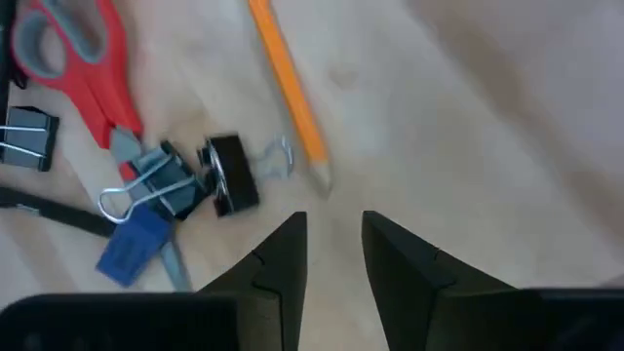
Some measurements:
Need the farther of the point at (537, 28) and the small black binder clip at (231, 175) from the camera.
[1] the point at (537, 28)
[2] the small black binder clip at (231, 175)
2
